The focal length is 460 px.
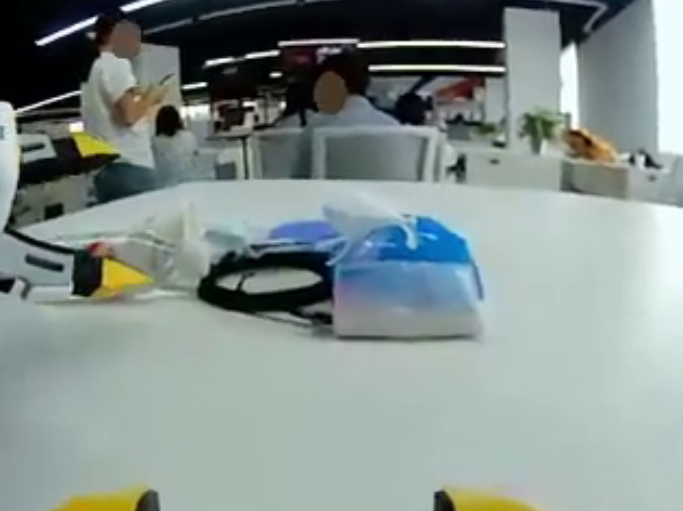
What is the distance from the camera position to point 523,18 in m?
4.889

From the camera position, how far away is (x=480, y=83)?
17.948 feet

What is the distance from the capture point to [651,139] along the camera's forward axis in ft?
13.066

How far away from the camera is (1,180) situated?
0.582ft

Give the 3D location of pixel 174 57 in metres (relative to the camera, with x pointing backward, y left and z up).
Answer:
(-5.120, 2.006, 2.545)

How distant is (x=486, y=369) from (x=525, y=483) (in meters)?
0.103

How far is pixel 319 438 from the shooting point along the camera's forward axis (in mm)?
205

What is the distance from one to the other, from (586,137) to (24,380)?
13.791 feet

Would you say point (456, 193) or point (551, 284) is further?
point (456, 193)

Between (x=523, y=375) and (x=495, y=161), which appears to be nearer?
(x=523, y=375)

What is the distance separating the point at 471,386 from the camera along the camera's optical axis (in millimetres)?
249

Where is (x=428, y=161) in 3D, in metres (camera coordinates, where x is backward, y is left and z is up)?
(-1.825, -0.358, 0.384)

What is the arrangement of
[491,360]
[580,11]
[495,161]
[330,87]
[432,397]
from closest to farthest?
[432,397]
[491,360]
[330,87]
[495,161]
[580,11]

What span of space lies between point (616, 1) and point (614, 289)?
601.2 centimetres

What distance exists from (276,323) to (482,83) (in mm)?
5927

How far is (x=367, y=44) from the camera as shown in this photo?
5.463 meters

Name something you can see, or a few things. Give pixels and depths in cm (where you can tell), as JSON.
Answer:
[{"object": "person", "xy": [120, 105]}, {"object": "table", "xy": [679, 390]}, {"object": "cable coil", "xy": [267, 282]}, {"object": "bottle", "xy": [165, 263], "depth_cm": 39.1}]

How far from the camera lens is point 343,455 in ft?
0.633
